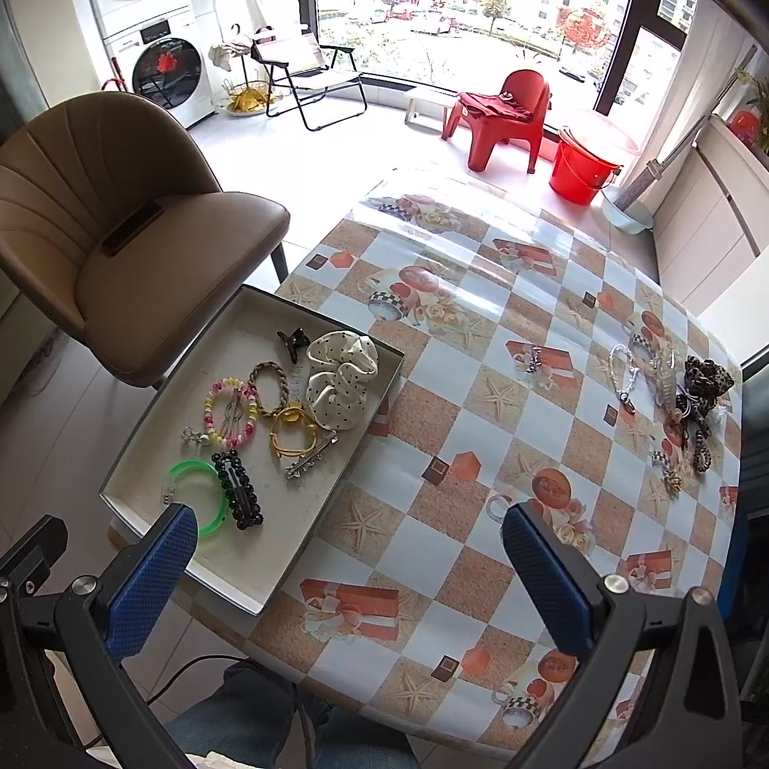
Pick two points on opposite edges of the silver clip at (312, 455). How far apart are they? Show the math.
True size ≈ 6.5 cm
Opposite edges: (287, 478), (337, 434)
Size in the image = sqrt((337 - 287)^2 + (478 - 434)^2) = 67 px
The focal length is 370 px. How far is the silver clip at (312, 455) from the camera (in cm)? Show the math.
Depth = focal length * true size / size in the image = 370 * 6.5 / 67 = 35.9 cm
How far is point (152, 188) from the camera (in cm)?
68.9
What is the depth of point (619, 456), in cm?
35.6
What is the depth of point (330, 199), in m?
1.318
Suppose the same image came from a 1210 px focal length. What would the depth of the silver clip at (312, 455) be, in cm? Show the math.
Depth = focal length * true size / size in the image = 1210 * 6.5 / 67 = 117.4 cm
